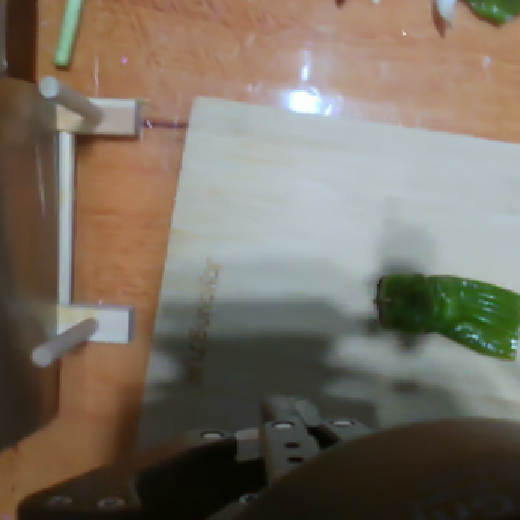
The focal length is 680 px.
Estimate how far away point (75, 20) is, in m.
0.380
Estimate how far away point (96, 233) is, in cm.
39.4
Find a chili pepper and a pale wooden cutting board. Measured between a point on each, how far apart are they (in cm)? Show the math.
Chili pepper: at (465, 308), depth ≈ 34.7 cm
Pale wooden cutting board: at (323, 200), depth ≈ 36.3 cm
Difference across the image ≈ 8.8 cm
Depth difference = 36.3 − 34.7 = 1.6 cm
Total distance = √(difference across the image² + depth difference²) = √(8.8² + 1.6²) = 8.9 cm
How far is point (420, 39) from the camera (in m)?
0.368
